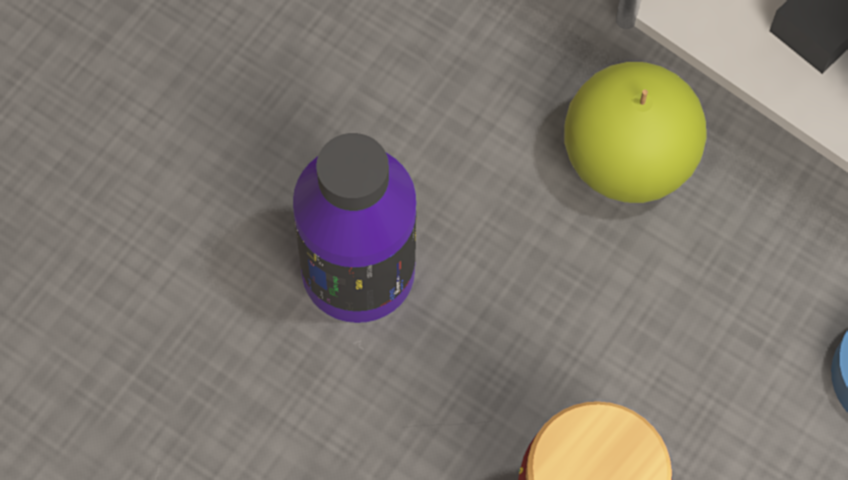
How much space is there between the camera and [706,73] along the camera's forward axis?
3.104 ft

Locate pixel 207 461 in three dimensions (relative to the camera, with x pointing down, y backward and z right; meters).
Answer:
(0.100, -0.868, -0.097)

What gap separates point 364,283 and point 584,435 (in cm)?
13.1

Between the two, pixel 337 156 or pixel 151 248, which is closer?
pixel 337 156

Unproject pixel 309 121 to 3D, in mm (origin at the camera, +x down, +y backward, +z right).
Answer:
(-57, -935, -56)

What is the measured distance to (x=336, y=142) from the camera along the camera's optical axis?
0.80 meters

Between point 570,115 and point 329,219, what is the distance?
142mm

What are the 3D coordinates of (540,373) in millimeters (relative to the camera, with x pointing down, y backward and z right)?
(61, -886, 54)

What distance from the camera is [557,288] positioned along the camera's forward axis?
902mm

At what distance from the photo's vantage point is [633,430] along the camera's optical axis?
77.7 cm

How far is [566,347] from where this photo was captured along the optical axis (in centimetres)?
89.1

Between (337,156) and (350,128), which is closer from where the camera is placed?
(337,156)

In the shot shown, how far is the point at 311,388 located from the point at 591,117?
0.583 ft

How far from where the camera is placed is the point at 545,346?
891mm

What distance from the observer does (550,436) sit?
2.544 ft

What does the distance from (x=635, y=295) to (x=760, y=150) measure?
9.9cm

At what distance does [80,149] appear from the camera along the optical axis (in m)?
0.93

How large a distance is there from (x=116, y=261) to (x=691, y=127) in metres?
0.27

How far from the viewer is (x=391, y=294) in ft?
2.87

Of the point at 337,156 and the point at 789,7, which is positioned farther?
the point at 789,7

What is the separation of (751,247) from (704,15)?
122 millimetres
